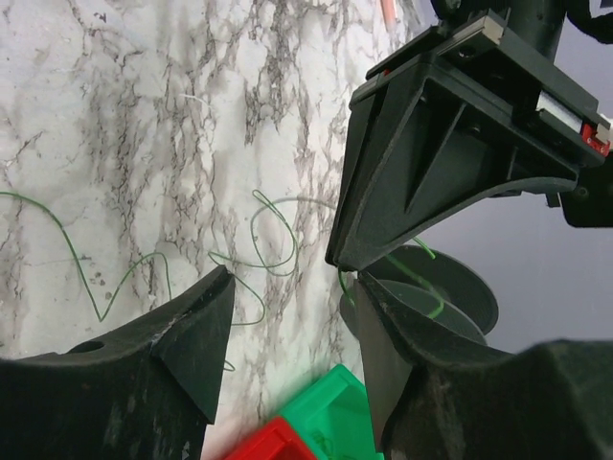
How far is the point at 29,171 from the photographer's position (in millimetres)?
262

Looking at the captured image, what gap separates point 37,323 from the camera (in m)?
0.266

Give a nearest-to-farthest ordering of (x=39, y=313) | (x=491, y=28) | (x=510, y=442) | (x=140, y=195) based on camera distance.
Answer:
(x=510, y=442)
(x=491, y=28)
(x=39, y=313)
(x=140, y=195)

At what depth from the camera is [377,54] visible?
65.1 centimetres

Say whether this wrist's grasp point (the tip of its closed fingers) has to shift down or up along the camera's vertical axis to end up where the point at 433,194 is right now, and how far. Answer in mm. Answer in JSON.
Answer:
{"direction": "up", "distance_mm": 36}

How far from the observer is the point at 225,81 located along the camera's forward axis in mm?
396

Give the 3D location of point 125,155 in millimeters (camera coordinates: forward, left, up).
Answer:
(315, 155, 65)

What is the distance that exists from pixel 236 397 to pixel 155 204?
0.222 m

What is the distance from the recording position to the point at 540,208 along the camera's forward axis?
0.549 meters

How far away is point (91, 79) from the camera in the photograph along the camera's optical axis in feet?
0.965

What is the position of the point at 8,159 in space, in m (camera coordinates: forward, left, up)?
(0.253, 0.206, 0.050)

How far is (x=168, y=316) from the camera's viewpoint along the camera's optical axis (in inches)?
3.88

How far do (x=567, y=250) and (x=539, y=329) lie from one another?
4.53 inches

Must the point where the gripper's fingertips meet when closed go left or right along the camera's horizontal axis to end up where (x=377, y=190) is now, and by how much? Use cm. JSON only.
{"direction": "right", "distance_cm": 3.3}

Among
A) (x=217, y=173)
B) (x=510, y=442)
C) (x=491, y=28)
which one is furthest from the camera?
(x=217, y=173)

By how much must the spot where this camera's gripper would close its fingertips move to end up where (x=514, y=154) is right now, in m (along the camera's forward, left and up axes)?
(0.016, -0.097, 0.054)

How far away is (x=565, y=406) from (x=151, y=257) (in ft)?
1.120

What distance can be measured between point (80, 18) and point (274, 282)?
1.013 feet

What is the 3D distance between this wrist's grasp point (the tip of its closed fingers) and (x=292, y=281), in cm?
32.8

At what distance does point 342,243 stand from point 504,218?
519 mm

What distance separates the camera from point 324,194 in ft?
1.734

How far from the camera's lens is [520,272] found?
544mm

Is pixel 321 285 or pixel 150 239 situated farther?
pixel 321 285

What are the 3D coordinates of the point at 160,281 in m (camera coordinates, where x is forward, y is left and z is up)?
(0.338, 0.135, -0.044)

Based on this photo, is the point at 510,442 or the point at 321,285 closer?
the point at 510,442

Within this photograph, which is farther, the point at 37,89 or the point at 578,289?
the point at 578,289

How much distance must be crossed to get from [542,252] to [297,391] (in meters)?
0.394
